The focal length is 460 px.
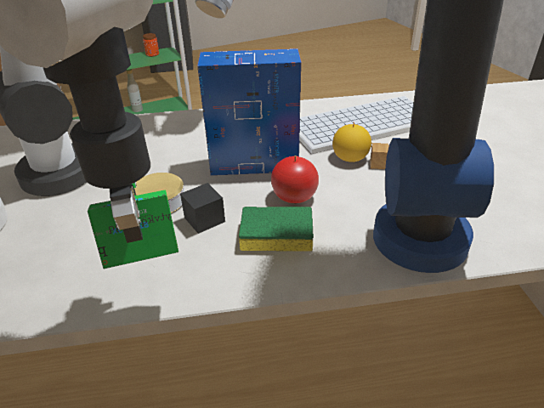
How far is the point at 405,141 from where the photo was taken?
0.605 m

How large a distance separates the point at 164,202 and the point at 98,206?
74 millimetres

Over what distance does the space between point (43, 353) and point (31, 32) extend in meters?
1.243

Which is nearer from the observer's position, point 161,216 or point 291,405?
point 161,216

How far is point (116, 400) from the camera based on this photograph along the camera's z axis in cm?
123.4

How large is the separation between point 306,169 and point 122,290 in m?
0.329

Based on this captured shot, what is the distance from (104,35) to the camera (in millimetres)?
391

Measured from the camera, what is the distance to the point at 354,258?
0.674 metres

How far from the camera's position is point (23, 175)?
800mm

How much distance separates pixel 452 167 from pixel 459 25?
166 mm

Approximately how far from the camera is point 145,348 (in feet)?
4.471

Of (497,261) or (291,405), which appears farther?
(291,405)

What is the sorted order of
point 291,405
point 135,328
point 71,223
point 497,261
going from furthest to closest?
1. point 291,405
2. point 71,223
3. point 497,261
4. point 135,328

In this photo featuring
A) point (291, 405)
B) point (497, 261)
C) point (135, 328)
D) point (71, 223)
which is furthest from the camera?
point (291, 405)

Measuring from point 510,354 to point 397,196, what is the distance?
3.275 ft

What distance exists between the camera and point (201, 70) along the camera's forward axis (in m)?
0.728

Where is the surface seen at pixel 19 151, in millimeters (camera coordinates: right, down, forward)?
(-509, -105, 932)

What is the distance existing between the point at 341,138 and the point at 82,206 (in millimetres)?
468

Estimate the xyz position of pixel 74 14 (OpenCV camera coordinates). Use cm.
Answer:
(-14.7, -14.1, 34.5)

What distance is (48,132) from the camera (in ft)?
2.471

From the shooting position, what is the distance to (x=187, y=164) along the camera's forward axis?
88.3cm

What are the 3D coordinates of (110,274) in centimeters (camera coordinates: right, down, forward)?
(-22.9, 10.1, 65.7)

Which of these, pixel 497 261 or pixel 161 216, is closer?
pixel 161 216
